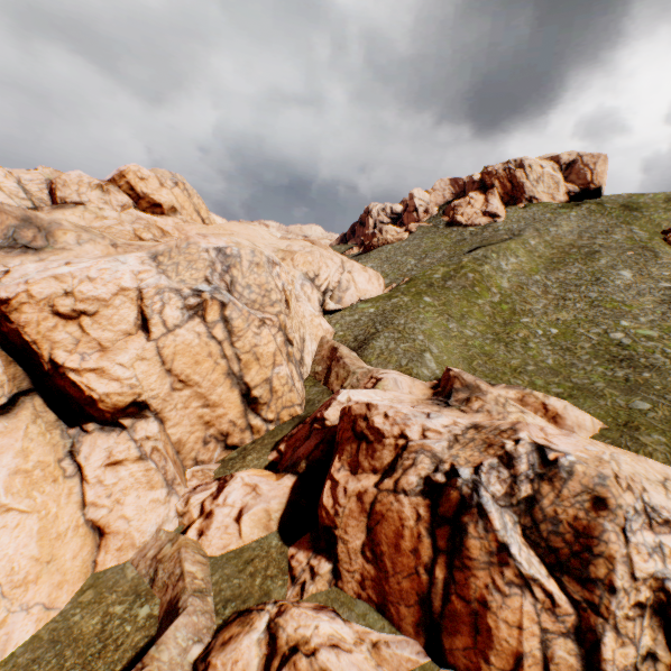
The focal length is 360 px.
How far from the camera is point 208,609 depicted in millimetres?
15160

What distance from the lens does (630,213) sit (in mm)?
67482

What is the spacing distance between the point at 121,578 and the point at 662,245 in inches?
3036

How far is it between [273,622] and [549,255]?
62.9m

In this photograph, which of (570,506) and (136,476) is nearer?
(570,506)

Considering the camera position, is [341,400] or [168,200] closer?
[341,400]

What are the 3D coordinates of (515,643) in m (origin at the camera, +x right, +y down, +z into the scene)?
(5.97, 10.21, 11.53)

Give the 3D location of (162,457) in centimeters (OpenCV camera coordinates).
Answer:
(-1020, 720, 2125)

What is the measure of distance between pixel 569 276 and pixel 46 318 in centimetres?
5832

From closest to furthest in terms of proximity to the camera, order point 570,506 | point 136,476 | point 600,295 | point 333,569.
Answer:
point 570,506, point 333,569, point 136,476, point 600,295

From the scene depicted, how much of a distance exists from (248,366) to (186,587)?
45.7ft

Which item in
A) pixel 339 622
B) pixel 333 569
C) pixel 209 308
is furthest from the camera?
pixel 209 308

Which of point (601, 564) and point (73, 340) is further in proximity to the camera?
point (73, 340)

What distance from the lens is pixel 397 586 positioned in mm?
14287

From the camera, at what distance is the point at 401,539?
48.4ft

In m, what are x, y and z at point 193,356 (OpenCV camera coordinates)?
(-9.25, 1.38, 23.64)

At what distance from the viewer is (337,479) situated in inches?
718

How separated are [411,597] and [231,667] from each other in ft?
22.4

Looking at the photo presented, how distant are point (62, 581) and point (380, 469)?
1573 centimetres

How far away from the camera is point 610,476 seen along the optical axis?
13052mm

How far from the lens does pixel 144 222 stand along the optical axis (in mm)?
36488

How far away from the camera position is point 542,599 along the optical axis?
38.3ft

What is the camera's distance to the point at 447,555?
44.6 ft
